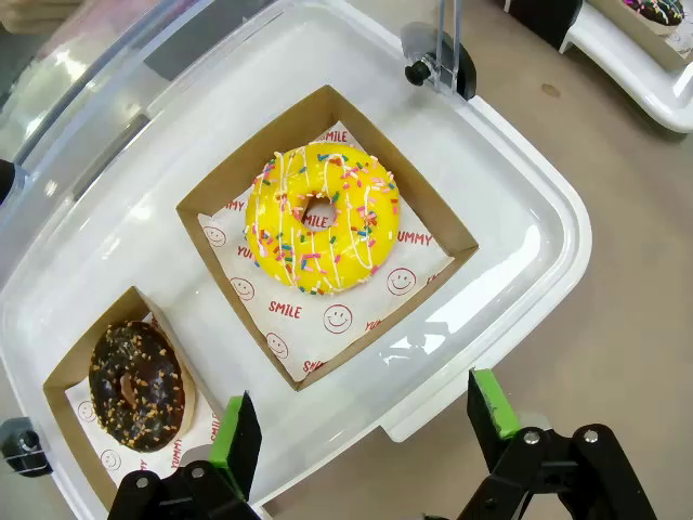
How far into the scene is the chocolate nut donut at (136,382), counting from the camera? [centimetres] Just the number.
21.6
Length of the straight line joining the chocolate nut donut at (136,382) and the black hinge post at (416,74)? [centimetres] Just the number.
25.6
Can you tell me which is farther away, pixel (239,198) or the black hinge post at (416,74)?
pixel (239,198)
